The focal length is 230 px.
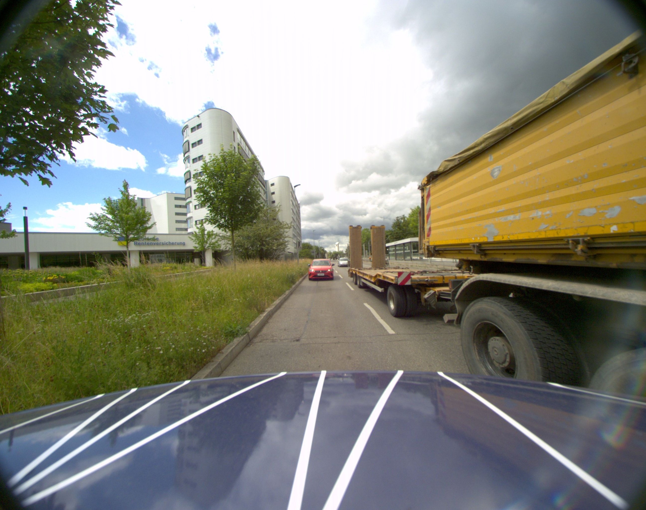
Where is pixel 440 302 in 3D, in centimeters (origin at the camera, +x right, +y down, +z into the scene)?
(230, 90, 449)

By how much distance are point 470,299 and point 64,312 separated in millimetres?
7498

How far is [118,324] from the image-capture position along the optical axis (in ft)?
15.8

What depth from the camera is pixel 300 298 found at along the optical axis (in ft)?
30.3

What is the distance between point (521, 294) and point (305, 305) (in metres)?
6.63

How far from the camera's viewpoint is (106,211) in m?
15.3

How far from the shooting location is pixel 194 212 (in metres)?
48.0

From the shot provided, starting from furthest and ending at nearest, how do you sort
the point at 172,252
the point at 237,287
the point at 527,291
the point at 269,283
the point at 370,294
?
1. the point at 172,252
2. the point at 370,294
3. the point at 269,283
4. the point at 237,287
5. the point at 527,291

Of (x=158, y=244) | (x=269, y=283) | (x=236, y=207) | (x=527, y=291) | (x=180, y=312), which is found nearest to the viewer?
(x=527, y=291)

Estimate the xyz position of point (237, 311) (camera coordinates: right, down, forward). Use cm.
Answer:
(-205, 126, 534)

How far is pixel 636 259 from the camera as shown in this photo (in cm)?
108

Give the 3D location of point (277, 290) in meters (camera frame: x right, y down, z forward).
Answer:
(-1.76, 1.27, 8.58)

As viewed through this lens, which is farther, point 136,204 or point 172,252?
point 172,252

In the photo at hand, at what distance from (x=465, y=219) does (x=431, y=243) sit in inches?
33.2

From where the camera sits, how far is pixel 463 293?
286 cm

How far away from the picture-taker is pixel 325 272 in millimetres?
15329

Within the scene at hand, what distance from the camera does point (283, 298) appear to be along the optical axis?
8.66 metres

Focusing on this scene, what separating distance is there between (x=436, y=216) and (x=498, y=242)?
119 centimetres

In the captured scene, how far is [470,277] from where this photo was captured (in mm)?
2751

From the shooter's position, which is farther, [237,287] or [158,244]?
[158,244]

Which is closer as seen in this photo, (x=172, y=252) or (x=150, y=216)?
(x=150, y=216)

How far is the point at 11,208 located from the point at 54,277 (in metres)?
5.69

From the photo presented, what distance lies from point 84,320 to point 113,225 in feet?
51.6
